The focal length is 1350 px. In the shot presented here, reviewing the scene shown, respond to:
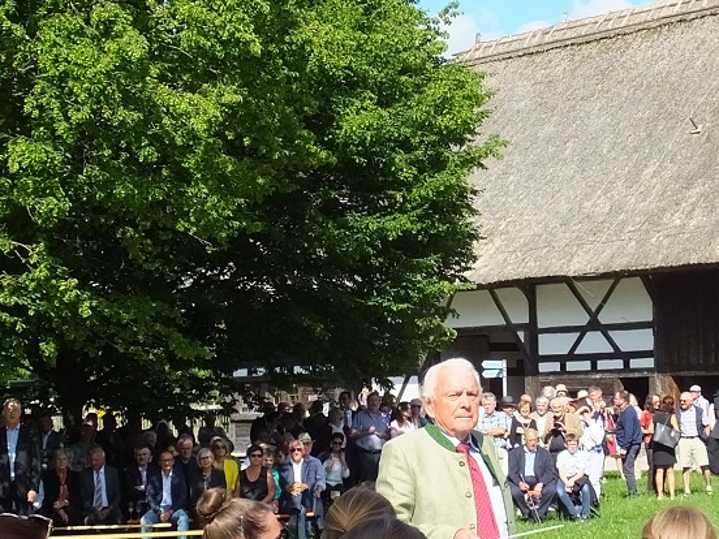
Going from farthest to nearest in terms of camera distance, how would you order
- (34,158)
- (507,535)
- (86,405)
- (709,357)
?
(709,357) → (86,405) → (34,158) → (507,535)

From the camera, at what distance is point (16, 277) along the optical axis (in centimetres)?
1409

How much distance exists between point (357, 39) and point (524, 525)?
7.69 meters

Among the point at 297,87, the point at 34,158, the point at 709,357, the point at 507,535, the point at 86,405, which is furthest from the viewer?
the point at 709,357

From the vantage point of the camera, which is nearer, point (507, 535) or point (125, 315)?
point (507, 535)

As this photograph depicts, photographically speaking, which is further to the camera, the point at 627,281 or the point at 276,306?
the point at 627,281

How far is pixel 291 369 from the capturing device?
2180 centimetres

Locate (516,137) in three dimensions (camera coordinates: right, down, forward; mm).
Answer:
(4215, -3546, 36309)

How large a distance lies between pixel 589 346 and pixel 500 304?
2783 mm

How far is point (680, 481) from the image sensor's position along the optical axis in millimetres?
21394

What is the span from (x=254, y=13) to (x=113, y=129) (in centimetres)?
216

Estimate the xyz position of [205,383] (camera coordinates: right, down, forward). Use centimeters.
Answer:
(-240, 177, 2105)

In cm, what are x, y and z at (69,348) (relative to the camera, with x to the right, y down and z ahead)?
(-414, 113, 1943)

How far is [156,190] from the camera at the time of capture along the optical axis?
46.4 ft

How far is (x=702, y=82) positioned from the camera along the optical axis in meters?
33.2

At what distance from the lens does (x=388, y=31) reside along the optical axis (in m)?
22.0

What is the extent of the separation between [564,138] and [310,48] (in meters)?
19.0

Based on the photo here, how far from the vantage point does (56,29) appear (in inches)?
525

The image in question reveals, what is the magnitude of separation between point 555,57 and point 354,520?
3524cm

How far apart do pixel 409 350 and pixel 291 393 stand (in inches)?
85.6

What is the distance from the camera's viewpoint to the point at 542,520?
18131 millimetres

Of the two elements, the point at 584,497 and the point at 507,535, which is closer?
the point at 507,535

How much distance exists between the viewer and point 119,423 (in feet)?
74.4
